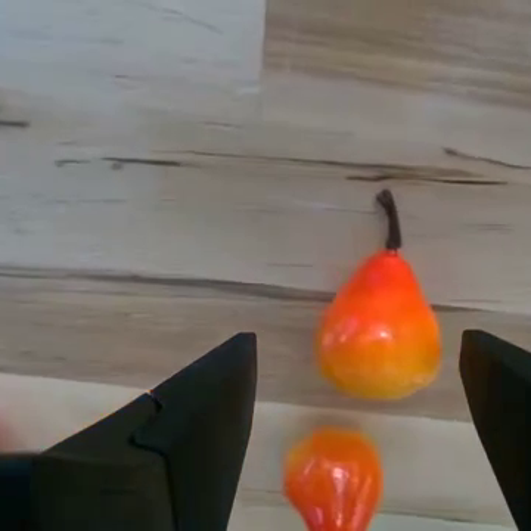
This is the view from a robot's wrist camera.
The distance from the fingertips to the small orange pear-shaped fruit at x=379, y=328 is 5mm.
